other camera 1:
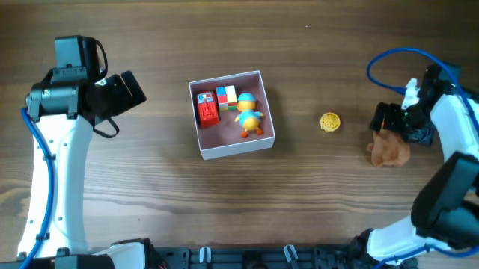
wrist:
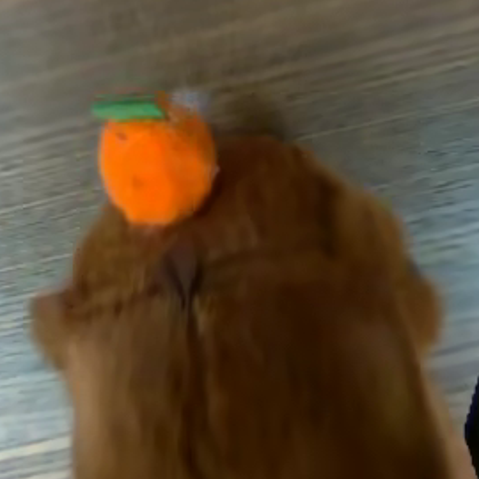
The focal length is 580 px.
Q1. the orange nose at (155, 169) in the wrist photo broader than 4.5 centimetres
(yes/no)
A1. No

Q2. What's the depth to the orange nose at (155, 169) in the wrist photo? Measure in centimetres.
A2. Roughly 9.5 centimetres from the viewpoint.

